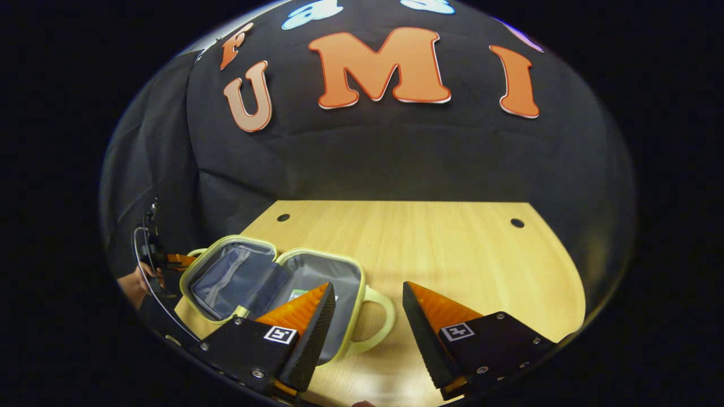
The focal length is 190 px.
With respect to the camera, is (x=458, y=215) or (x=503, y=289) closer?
(x=503, y=289)

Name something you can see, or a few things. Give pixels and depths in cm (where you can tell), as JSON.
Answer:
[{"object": "case", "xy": [317, 277], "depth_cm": 38.2}, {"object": "green-and-white tube", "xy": [297, 293]}, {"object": "bench", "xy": [430, 249], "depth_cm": 42.5}]

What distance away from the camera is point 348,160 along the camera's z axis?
556 millimetres

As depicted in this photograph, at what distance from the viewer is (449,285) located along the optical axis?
0.323 metres

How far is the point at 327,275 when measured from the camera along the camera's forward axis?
0.383 m

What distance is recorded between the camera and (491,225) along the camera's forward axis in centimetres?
45.1

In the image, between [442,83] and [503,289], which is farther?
[442,83]

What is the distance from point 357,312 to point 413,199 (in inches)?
18.13

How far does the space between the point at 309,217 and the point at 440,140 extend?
0.514 m

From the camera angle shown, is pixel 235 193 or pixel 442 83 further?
pixel 235 193

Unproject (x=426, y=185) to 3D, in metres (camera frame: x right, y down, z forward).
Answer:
(0.201, -0.086, 0.557)

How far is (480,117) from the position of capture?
13.98 inches

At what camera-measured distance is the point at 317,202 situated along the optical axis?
70.9cm

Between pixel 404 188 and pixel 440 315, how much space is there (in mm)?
529

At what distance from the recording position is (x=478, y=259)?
364 mm

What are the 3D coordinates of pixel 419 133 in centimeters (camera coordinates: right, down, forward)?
(15.2, -23.5, 44.1)

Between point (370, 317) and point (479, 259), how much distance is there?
0.297 meters

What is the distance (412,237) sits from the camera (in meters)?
0.472
